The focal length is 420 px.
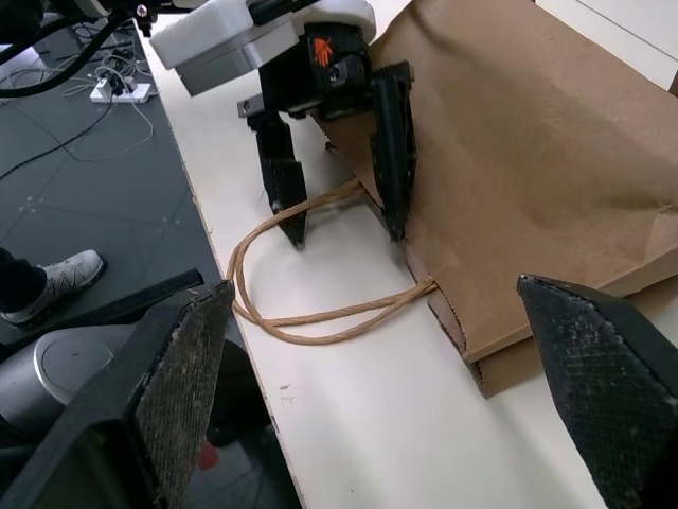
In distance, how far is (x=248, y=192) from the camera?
0.894 ft

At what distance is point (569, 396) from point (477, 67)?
0.193 meters

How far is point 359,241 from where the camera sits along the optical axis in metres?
0.245

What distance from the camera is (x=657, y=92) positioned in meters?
0.172

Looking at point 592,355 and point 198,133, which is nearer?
point 592,355

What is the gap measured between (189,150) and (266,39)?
0.156 meters

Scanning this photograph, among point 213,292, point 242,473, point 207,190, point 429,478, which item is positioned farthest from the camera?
point 242,473

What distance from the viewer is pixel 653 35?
1.139 ft

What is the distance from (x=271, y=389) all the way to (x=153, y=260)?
961 mm

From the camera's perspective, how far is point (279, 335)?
0.715 ft

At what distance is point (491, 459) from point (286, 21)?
8.10 inches

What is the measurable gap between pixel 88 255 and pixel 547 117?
110.3cm

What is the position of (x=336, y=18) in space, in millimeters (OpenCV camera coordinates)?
(1, -110, 196)

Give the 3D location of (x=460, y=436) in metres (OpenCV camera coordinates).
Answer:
(0.057, 0.082, 0.187)

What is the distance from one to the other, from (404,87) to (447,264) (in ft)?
0.311

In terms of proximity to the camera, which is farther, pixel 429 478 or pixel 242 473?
pixel 242 473

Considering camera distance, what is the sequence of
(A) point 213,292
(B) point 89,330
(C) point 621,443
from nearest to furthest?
1. (C) point 621,443
2. (A) point 213,292
3. (B) point 89,330

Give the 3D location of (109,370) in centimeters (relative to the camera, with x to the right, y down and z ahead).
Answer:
(-3.4, 1.8, 6.3)

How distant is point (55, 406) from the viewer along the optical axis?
31.3cm

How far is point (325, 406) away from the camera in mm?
199

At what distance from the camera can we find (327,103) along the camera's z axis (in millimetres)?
224

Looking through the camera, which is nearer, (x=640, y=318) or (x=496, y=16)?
(x=640, y=318)

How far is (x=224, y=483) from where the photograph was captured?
2.722 feet
